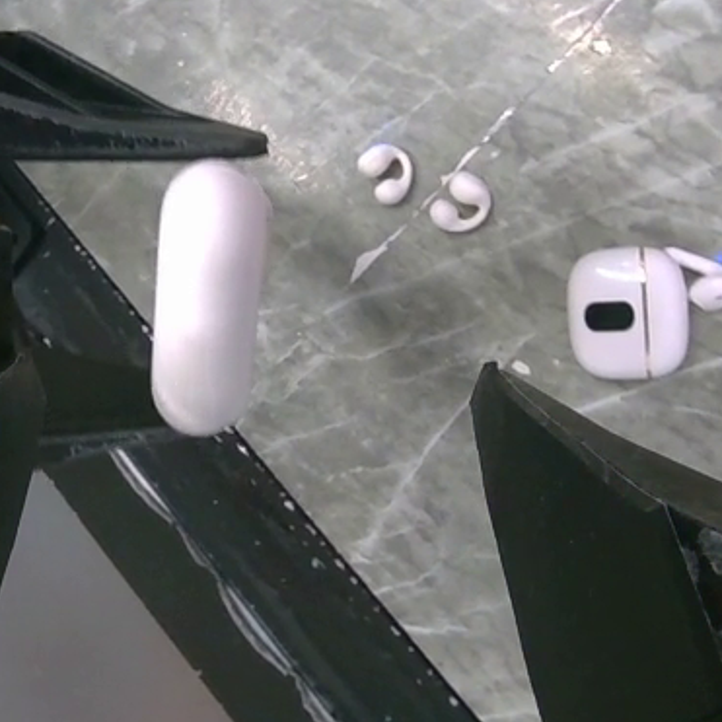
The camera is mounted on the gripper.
1. Can you estimate how far the tiny white plastic earbud @ (x=376, y=162) is from the white charging case @ (x=627, y=292)? Answer in centimeters.
Approximately 12.3 centimeters.
2. Am I right that the white charging case @ (x=627, y=292) is wider than 3 centimeters?
yes
3. Report the depth value at the tiny white plastic earbud @ (x=376, y=162). Answer in centimeters.
The tiny white plastic earbud @ (x=376, y=162) sits about 35.6 centimeters away.
